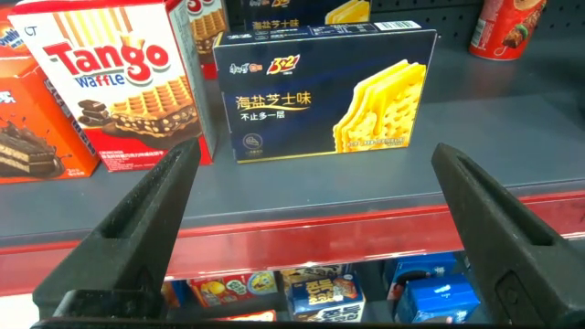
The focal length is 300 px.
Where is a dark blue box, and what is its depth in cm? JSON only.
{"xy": [325, 87], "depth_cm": 21.7}
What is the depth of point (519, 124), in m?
0.276
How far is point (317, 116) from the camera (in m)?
0.231
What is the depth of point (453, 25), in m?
0.417
